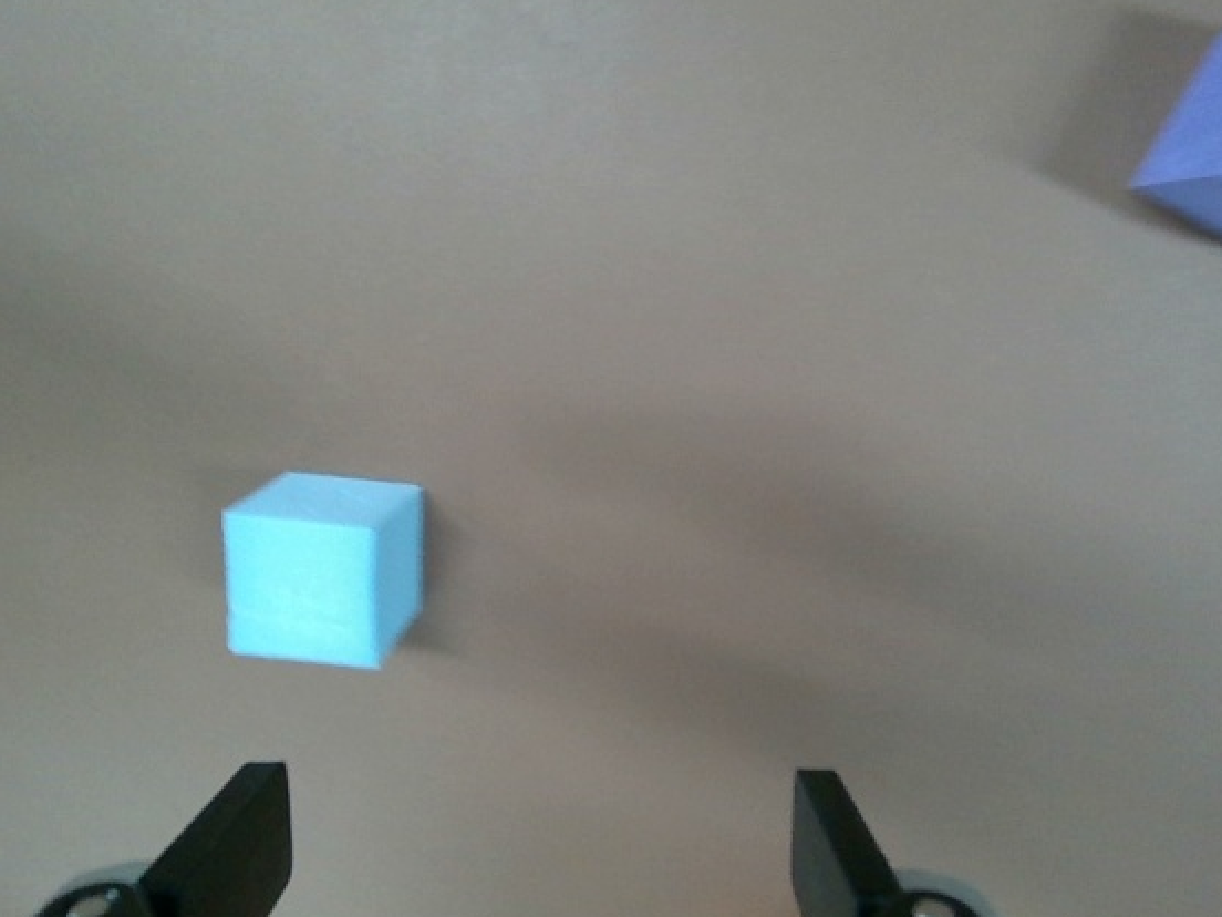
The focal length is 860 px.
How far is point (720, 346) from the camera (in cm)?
35.3
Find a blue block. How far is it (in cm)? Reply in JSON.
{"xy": [324, 570], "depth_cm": 32.7}
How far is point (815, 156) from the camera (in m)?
0.33
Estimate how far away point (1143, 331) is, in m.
0.34
